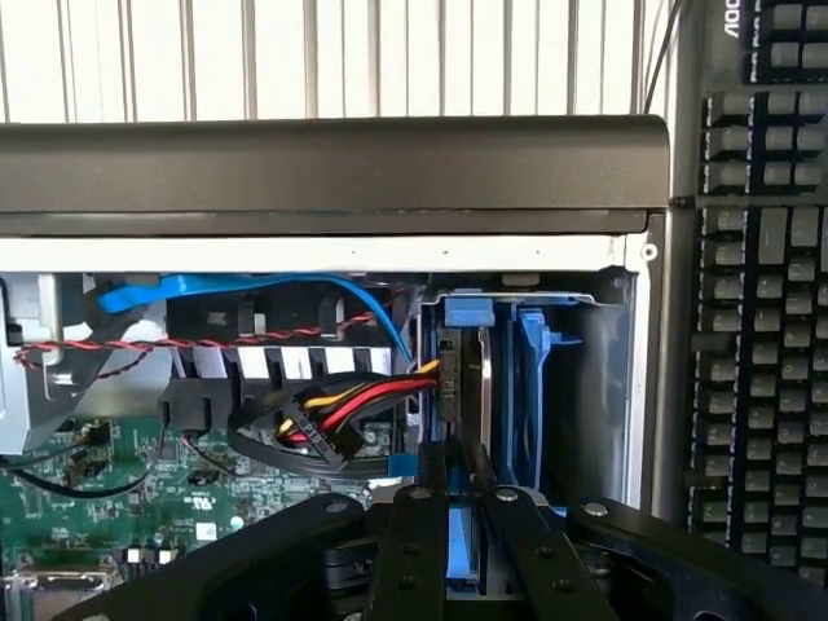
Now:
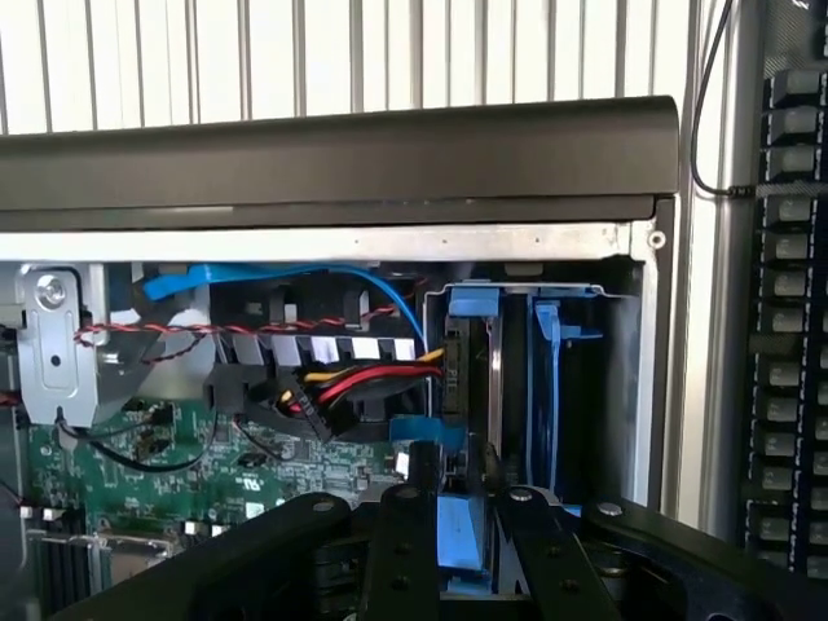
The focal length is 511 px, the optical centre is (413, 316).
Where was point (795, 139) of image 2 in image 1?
[729, 155]
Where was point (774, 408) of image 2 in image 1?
[714, 401]
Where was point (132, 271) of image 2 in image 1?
[83, 281]
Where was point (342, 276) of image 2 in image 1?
[316, 284]
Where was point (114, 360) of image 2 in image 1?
[67, 381]
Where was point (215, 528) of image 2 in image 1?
[163, 553]
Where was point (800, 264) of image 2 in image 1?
[733, 270]
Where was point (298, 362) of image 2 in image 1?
[265, 375]
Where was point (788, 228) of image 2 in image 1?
[723, 236]
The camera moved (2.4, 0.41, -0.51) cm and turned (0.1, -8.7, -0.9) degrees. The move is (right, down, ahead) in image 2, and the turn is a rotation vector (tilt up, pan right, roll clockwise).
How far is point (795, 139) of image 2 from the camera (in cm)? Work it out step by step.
Match in image 1: (729, 155)
Lens distortion: small
With the camera's turn undone = (729, 155) rotated by (-0.1, 8.7, 0.9) degrees = (851, 143)
Disparity in x = 851 - 795 = 56 px
Pixels from centre = 851 - 413 = 438 px
Depth = (focal length * move right - pixels from centre * move ahead) / disparity = (511 * 2.4 - 438 * (-0.51)) / 56 = (1226.4 - (-223.38)) / 56 = 1449.78 / 56 = 25.9 cm
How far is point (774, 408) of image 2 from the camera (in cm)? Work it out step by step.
Match in image 1: (714, 401)
Lens distortion: small
With the camera's turn undone = (714, 401) rotated by (-0.1, 8.7, 0.9) degrees = (828, 417)
Disparity in x = 828 - 774 = 54 px
Pixels from centre = 828 - 413 = 415 px
Depth = (focal length * move right - pixels from centre * move ahead) / disparity = (511 * 2.4 - 415 * (-0.51)) / 54 = (1226.4 - (-211.65)) / 54 = 1438.05 / 54 = 26.6 cm
